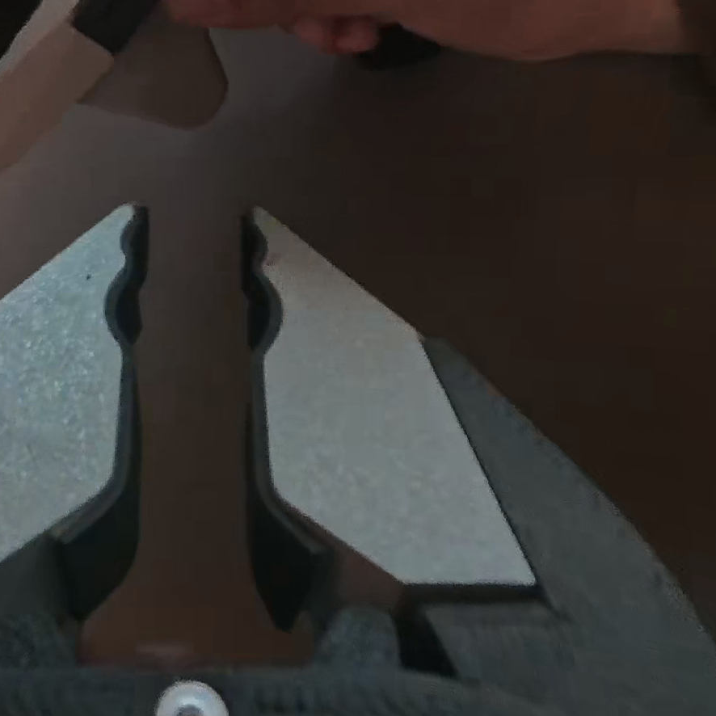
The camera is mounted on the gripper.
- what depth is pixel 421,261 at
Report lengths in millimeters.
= 198
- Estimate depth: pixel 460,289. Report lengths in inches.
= 7.6
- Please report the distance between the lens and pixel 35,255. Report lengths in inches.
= 8.5
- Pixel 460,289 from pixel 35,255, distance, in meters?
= 0.146
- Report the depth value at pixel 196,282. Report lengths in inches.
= 8.0
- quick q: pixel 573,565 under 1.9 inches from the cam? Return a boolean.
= false
